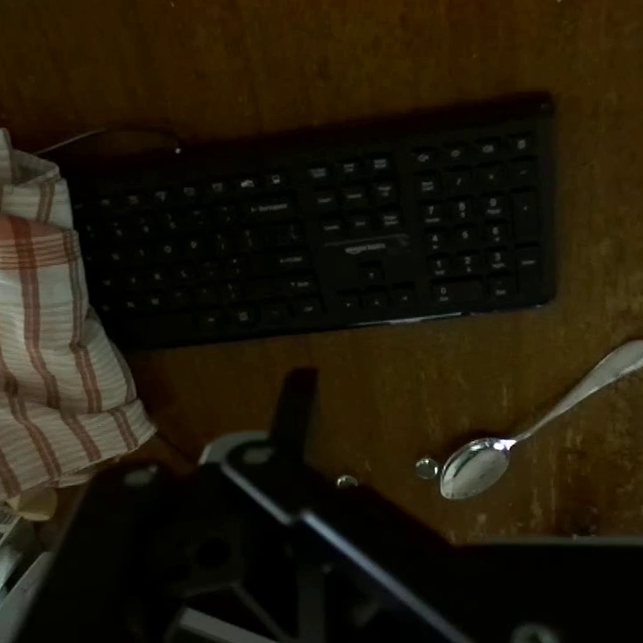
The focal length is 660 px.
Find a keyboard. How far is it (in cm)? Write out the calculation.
Location: (357, 224)
Endpoints: (308, 131), (339, 327)
Size in the image = √((339 - 308)² + (327 - 131)²) = 198 px
Physical size ≈ 13.4 cm
Depth = focal length · physical size / size in the image = 660 · 13.4 / 198 = 44.7 cm
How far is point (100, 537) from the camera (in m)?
0.093
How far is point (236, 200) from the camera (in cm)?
41.6
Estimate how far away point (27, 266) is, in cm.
39.4
